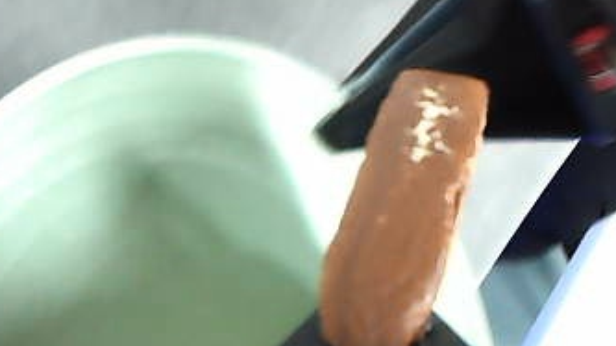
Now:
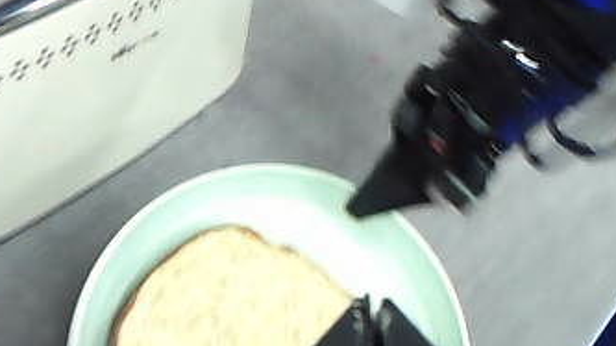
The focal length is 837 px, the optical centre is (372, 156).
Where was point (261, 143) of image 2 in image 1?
out of view
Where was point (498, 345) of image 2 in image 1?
hidden
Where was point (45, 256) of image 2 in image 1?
out of view
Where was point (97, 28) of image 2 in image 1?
out of view
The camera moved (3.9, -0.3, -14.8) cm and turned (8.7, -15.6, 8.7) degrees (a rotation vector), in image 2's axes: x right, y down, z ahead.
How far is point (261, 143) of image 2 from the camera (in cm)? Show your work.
In image 1: out of view, so can't triangulate
Depth ≈ 57.7 cm
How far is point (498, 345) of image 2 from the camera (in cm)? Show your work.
In image 1: hidden, so can't triangulate
Depth ≈ 52.1 cm
